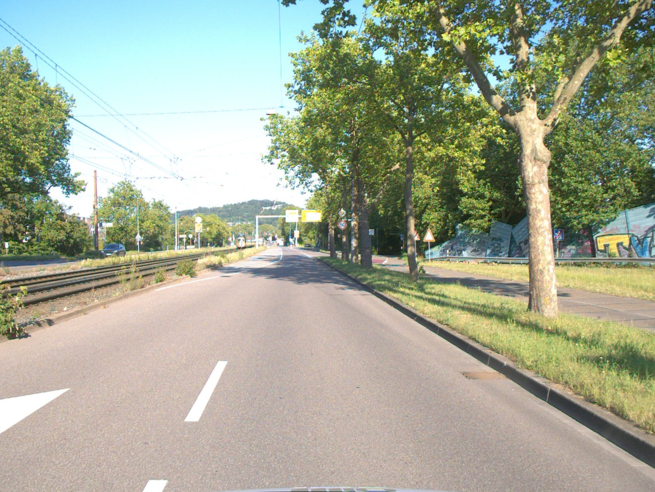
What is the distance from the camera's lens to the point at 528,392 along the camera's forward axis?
710 cm

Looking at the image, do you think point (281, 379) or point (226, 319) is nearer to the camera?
point (281, 379)

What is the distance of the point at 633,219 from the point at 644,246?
6.67 feet

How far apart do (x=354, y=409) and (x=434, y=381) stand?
1652mm

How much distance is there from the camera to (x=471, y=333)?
34.2ft

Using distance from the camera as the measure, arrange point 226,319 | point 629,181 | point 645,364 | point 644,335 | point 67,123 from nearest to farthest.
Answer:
point 645,364, point 644,335, point 226,319, point 629,181, point 67,123

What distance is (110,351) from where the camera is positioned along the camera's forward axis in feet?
30.4

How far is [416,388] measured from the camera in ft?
23.8

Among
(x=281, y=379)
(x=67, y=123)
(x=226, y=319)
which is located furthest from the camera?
(x=67, y=123)

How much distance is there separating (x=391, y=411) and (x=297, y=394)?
1.11m

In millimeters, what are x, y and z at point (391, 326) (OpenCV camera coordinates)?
(1230, 1461, 12716)

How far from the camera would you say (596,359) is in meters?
7.55

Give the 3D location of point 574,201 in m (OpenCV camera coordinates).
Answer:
(18.60, -3.22, 50.39)

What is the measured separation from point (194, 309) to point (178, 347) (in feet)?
18.2

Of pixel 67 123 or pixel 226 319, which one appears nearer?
pixel 226 319

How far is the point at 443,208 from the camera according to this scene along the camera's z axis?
7107 cm

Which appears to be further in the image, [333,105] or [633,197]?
[633,197]

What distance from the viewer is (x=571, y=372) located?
699cm

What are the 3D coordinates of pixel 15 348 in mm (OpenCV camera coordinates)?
(-4459, 1391, 9332)

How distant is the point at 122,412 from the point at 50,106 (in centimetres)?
6212

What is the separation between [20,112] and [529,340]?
50065 millimetres

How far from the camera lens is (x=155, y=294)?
1914 centimetres

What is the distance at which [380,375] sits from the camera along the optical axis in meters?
7.93
